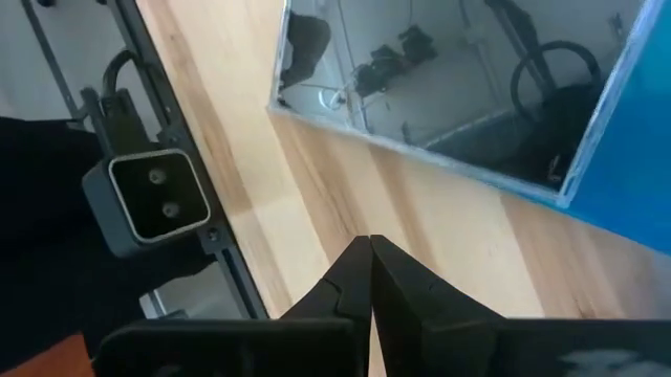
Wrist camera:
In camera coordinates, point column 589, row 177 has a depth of 9.9 centimeters.
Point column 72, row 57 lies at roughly 151.8 centimeters from the camera.
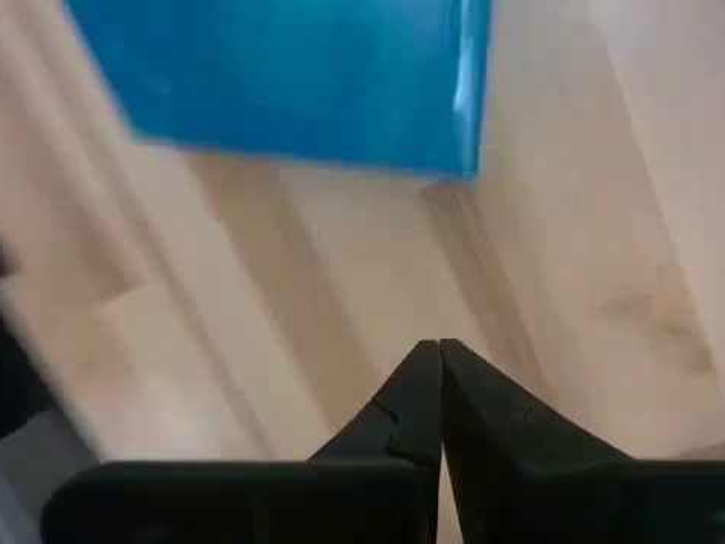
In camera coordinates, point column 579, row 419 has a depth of 21.8 centimeters.
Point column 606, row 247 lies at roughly 19.5 centimeters from the camera.
